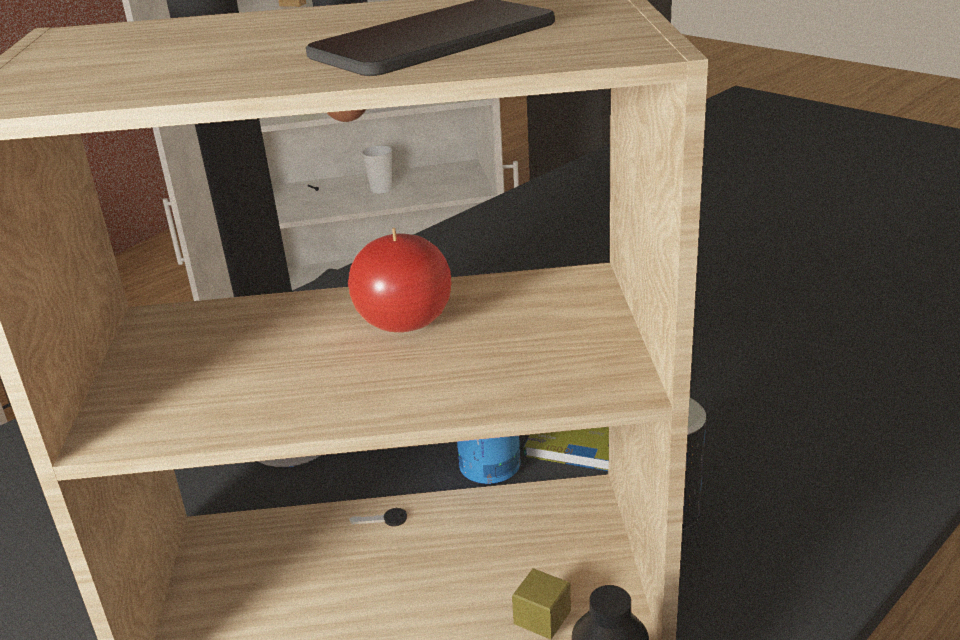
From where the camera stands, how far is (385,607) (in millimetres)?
862

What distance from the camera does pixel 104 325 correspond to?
0.796 meters

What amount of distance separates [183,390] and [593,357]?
1.019 feet

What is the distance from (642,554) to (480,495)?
0.638 ft

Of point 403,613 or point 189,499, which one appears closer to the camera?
point 403,613

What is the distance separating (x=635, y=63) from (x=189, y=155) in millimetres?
1787

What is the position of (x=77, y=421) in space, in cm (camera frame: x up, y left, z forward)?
(-7.4, 29.3, 71.3)

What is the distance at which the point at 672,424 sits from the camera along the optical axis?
691 millimetres

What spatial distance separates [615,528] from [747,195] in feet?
2.756

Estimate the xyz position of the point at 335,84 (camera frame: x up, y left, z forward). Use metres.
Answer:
(0.136, 0.083, 0.566)

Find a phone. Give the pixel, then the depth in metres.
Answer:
(428,36), 0.615 metres

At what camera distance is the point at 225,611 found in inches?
34.24

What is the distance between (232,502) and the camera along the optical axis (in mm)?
1015

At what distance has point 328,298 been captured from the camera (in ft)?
2.795

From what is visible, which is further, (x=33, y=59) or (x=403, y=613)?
(x=403, y=613)

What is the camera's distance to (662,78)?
566 mm

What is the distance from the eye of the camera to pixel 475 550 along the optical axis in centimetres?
91.6

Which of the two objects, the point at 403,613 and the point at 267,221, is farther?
the point at 267,221

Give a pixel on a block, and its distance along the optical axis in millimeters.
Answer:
(541, 603), 807 millimeters
